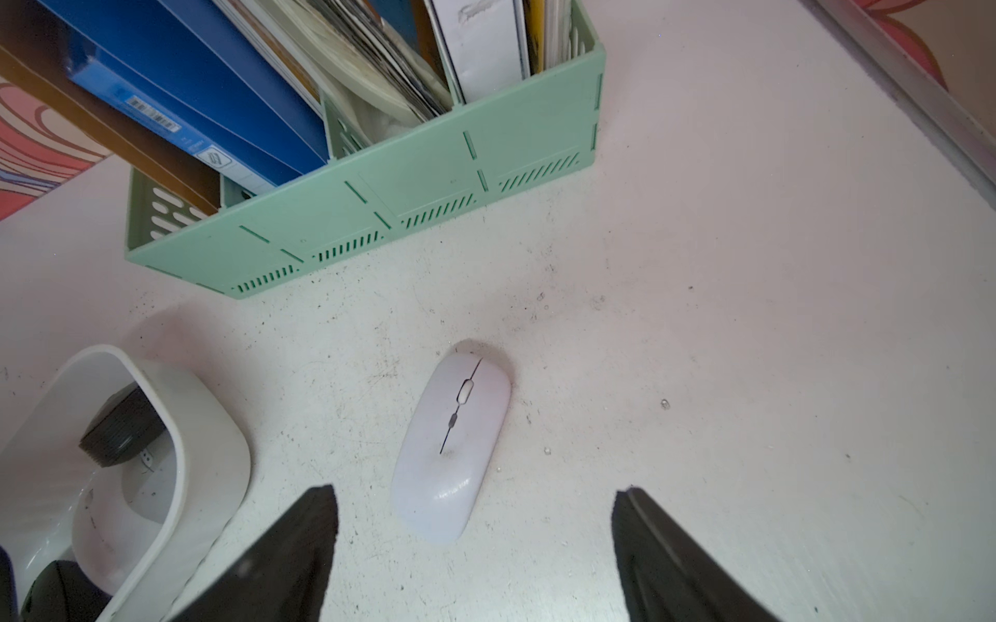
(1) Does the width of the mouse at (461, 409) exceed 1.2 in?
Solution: yes
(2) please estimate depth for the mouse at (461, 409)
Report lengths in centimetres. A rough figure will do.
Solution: I'd say 22 cm.
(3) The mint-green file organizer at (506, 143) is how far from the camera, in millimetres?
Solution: 226 mm or so.
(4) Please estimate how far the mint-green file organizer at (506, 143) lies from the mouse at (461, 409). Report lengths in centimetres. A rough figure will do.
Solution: About 16 cm.
